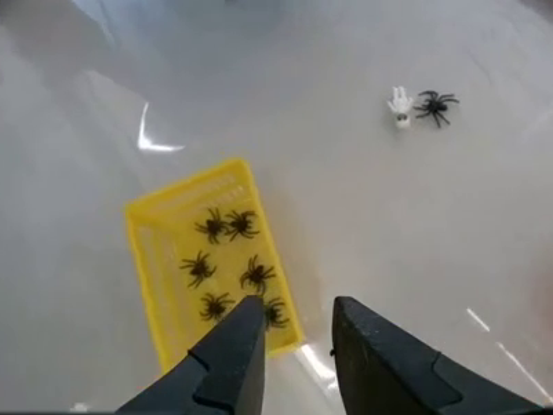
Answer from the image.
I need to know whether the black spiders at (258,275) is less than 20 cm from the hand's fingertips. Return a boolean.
false
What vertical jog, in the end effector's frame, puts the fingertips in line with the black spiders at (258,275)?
down 10.2 cm
